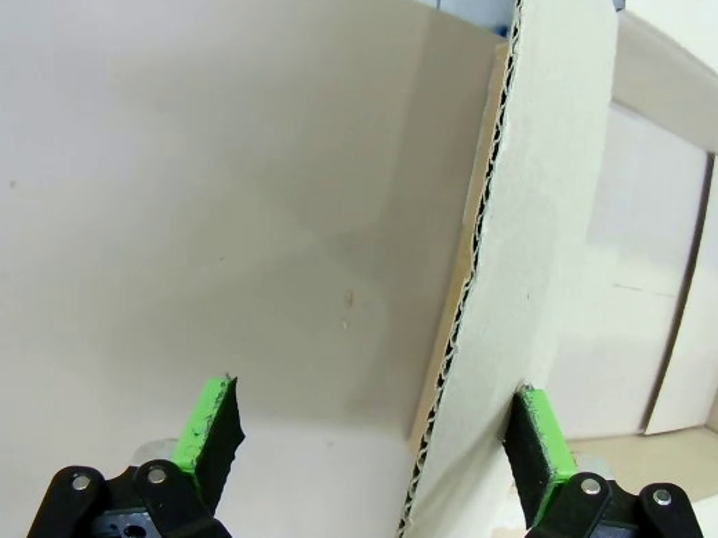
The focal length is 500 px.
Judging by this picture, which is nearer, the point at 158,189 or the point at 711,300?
the point at 158,189

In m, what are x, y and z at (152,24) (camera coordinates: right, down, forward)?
(-0.103, -0.124, 0.218)

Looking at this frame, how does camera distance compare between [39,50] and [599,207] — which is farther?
[599,207]

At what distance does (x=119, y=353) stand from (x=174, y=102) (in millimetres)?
135

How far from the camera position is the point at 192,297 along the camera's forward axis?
25.2 cm

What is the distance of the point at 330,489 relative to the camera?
0.987 ft

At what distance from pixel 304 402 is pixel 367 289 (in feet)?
0.25

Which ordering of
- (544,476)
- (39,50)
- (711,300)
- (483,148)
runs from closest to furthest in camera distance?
(544,476) < (39,50) < (483,148) < (711,300)

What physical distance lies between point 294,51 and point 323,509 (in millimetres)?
278

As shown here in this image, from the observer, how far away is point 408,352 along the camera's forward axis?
0.972ft

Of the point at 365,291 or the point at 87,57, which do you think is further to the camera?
the point at 365,291

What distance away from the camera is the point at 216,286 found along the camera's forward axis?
255 millimetres

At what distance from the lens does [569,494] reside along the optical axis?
0.09m

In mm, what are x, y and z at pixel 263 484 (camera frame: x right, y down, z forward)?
(-59, 134, 286)

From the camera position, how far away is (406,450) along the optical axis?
0.31 meters

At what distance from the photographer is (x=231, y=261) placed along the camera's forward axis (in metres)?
0.26

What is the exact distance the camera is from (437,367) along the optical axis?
30.0cm

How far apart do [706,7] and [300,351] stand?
0.29m

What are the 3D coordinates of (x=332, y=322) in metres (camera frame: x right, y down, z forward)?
(-0.015, 0.030, 0.278)

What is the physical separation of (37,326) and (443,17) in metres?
0.28

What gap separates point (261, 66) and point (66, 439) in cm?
23.5

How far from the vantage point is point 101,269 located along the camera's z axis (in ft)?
0.77

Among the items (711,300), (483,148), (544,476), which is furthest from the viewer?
(711,300)
